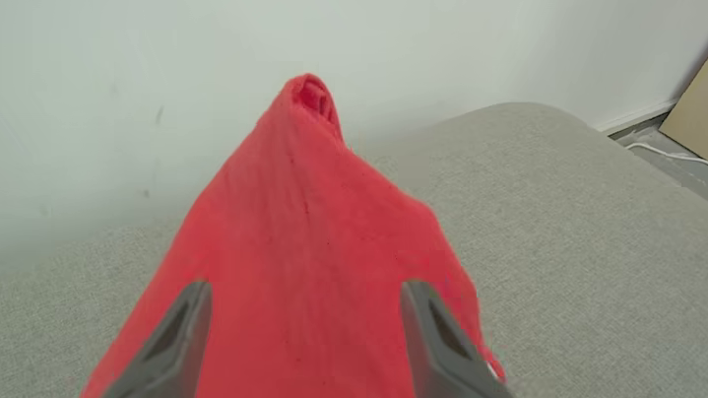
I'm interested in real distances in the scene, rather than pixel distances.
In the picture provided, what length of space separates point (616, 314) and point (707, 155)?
116.6 centimetres

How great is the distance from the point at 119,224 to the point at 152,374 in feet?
1.512

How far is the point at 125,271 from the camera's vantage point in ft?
0.976

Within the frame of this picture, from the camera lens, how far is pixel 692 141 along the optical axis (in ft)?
4.195

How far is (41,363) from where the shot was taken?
0.233 m

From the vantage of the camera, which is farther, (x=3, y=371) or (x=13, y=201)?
(x=13, y=201)

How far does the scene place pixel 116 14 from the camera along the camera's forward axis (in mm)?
365

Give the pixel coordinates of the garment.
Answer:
(314, 199)

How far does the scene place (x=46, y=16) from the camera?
33.5cm

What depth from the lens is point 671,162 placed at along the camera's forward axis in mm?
1254

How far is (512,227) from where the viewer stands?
15.41 inches

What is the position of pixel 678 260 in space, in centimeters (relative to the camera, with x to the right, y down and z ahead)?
(26.0, 5.0, 40.7)

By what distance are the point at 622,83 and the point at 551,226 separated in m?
0.784

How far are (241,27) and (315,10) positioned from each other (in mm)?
80

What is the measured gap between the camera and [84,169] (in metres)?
0.422

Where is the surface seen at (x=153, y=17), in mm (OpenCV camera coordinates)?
(-163, -147, 385)

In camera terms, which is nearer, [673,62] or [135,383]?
[135,383]

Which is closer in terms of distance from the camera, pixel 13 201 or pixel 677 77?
pixel 13 201
